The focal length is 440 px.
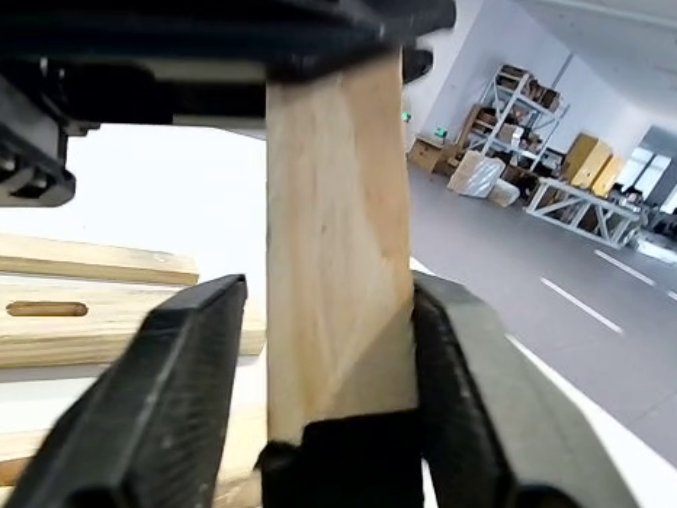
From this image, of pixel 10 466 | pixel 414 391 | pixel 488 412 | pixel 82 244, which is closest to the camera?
pixel 488 412

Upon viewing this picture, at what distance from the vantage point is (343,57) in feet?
0.28

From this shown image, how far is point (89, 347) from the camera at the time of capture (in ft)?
0.69

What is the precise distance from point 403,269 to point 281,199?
0.03 meters

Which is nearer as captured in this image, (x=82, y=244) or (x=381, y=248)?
(x=381, y=248)

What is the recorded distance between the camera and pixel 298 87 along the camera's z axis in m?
0.09

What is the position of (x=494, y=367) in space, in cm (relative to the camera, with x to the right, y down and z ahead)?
(2.2, 1.6, 6.4)

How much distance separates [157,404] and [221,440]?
0.03 m

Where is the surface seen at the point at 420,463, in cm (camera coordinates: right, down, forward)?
(1.4, 3.7, 7.8)

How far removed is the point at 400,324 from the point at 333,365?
15 millimetres

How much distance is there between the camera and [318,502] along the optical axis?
7.6 cm

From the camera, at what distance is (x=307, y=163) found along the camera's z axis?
89mm

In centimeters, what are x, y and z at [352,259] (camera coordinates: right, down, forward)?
(0.3, 0.1, 8.6)

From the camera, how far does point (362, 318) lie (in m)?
0.08

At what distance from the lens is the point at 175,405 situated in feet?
0.20

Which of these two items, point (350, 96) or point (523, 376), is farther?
point (350, 96)

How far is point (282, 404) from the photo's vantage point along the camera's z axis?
0.08 meters

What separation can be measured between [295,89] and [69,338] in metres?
0.18

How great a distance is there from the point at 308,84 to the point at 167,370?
60 millimetres

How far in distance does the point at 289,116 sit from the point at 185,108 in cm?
4.2

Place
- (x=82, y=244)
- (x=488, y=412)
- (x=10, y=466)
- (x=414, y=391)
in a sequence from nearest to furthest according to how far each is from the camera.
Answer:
1. (x=488, y=412)
2. (x=414, y=391)
3. (x=10, y=466)
4. (x=82, y=244)

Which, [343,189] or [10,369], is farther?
[10,369]

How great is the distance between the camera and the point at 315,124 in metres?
0.09
